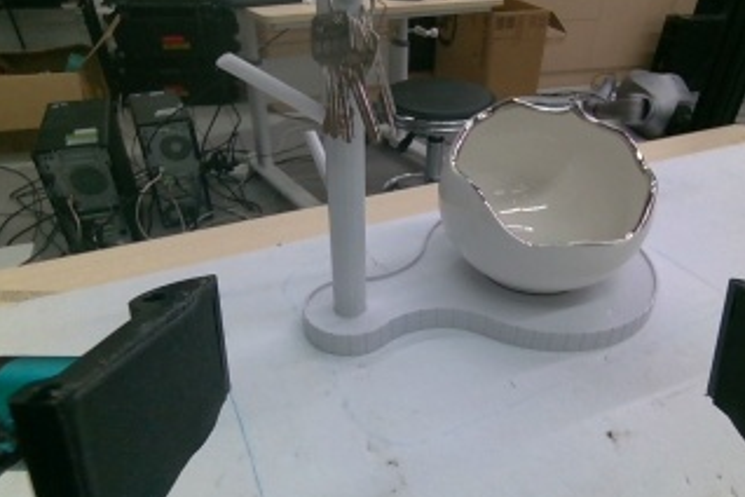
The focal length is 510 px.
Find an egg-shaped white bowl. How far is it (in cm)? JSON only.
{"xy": [549, 186], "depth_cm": 37.4}
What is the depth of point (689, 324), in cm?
33.9
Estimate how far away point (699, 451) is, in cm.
25.8
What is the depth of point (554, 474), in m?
0.24
